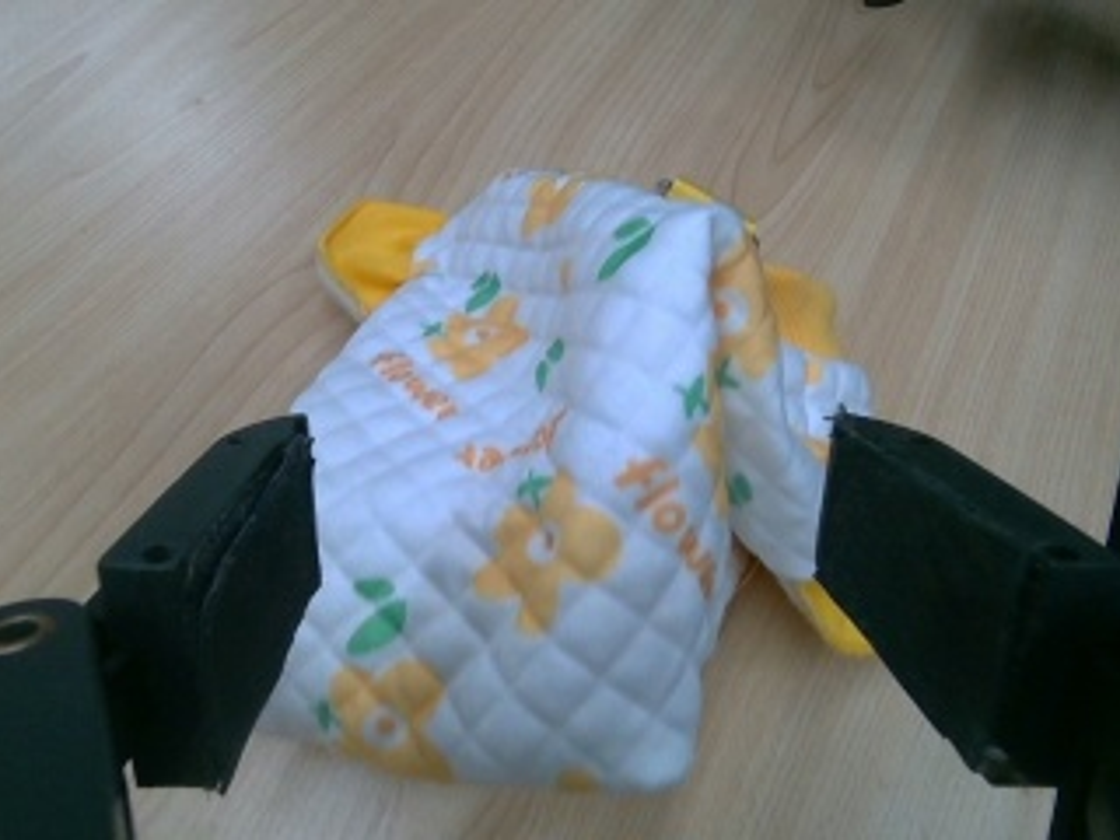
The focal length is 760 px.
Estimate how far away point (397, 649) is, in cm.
15.1
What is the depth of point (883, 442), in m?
0.09
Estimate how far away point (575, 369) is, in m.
0.15
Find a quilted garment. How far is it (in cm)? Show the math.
Position in the image: (568, 407)
Opposite edges: (497, 783), (629, 188)
Span in pixels = sqrt((629 - 497)**2 + (783 - 188)**2) = 609 px
Actual span ~ 12.9 cm
Depth = focal length * actual span / span in pixels = 760 * 12.9 / 609 = 16.1 cm
